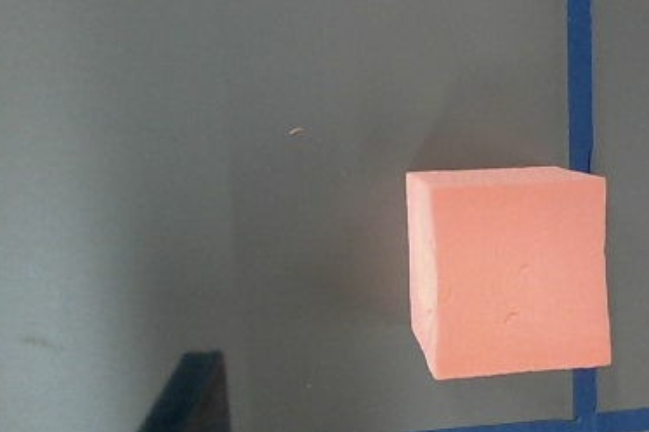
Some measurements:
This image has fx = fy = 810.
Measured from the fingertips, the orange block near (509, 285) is 10 cm away.
